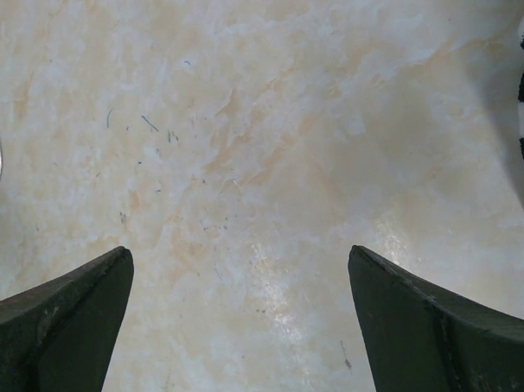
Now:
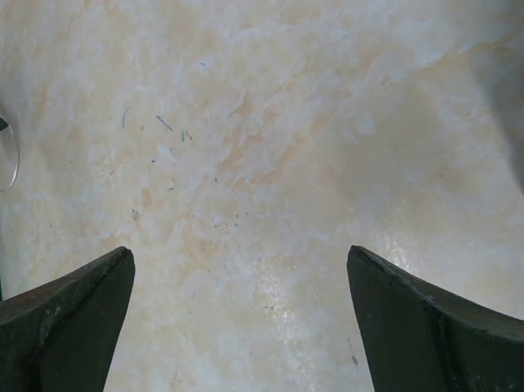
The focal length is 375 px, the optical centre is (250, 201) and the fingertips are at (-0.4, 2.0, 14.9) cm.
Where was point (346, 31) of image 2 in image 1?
[334, 27]
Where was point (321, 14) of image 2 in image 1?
[308, 9]
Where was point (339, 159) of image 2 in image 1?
[329, 160]
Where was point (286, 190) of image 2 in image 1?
[276, 192]
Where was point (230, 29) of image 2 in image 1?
[215, 26]
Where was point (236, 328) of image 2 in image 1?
[228, 332]
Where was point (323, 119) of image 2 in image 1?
[312, 119]
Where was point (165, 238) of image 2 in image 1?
[154, 241]
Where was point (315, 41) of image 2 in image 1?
[302, 37]
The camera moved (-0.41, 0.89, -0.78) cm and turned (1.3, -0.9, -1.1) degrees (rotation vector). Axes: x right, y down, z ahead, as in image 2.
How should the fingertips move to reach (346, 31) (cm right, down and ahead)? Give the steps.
In image 1: (334, 27)
Lens distortion: small
With the camera's turn undone = (334, 27) rotated by (-1.3, 0.9, 1.1) degrees = (343, 38)
Shift in y = 38 − 31 = 7 px, too small to triangulate
Estimated depth ≈ 25.9 cm
Right of the camera ≈ 6.7 cm
Down from the camera ≈ -11.9 cm
Offset = (right, down, depth) − fingertips = (6.7, -11.9, 25.9) − (-0.4, 2.0, 14.9) = (7.1, -13.9, 11.0) cm
If I closed now, would that point be between the fingertips? no
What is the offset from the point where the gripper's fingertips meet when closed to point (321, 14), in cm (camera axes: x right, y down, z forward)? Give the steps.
In image 1: (308, 9)
Lens distortion: small
With the camera's turn undone = (308, 9) rotated by (-1.3, 0.9, 1.1) degrees = (317, 20)
Shift in y = 20 − 14 = 6 px, too small to triangulate
Estimated depth ≈ 26.7 cm
Right of the camera ≈ 5.1 cm
Down from the camera ≈ -13.5 cm
Offset = (right, down, depth) − fingertips = (5.1, -13.5, 26.7) − (-0.4, 2.0, 14.9) = (5.5, -15.5, 11.8) cm
If I closed now, would that point be between the fingertips? no
